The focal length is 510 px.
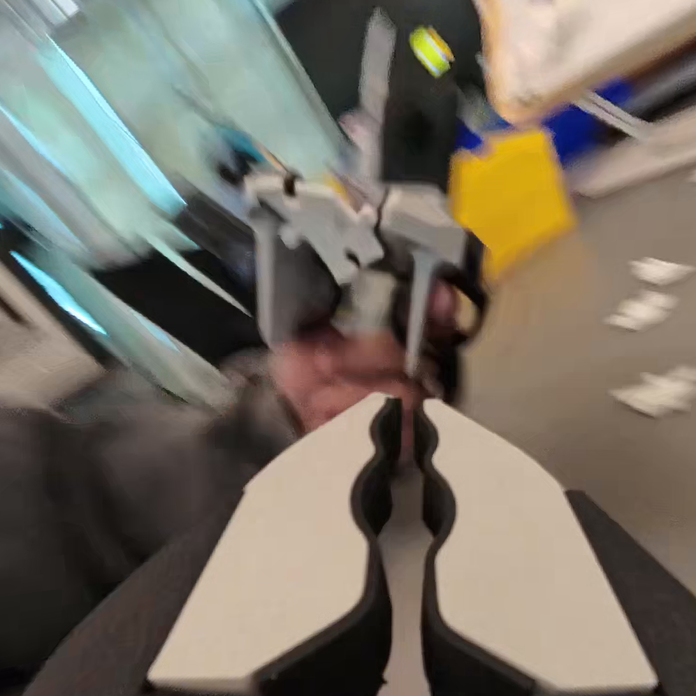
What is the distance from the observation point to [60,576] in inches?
13.68

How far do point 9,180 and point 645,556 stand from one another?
5.667 m

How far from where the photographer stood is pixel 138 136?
5254mm

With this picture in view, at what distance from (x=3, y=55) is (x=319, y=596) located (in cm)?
580.1

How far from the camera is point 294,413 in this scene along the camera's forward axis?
284mm

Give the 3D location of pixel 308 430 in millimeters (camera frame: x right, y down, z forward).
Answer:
(-20, 47, 276)

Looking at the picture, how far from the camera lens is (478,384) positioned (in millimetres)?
408

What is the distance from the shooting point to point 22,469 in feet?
1.180

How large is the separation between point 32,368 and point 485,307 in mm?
648

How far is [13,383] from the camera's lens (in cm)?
68.1

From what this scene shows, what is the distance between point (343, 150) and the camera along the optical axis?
521.0 centimetres

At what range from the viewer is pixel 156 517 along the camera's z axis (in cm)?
35.4

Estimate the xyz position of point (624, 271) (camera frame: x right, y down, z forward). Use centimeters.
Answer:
(23.0, -6.0, 41.8)

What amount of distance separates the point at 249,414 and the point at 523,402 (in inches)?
7.21

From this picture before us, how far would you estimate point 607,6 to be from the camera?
53.4cm

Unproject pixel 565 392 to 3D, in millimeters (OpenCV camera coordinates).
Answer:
(145, 31, 323)
